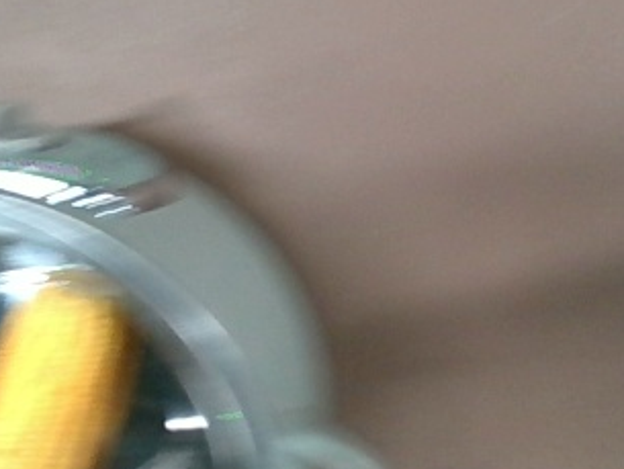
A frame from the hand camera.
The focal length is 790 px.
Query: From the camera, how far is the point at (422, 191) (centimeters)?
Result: 37.8 centimeters
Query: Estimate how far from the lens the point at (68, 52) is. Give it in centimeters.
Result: 38.0 centimeters
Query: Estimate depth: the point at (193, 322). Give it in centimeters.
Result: 25.9 centimeters
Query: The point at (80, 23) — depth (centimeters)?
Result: 37.7 centimeters
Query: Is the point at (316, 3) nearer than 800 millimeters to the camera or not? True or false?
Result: True
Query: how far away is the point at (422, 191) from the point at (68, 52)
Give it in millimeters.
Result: 182 millimeters
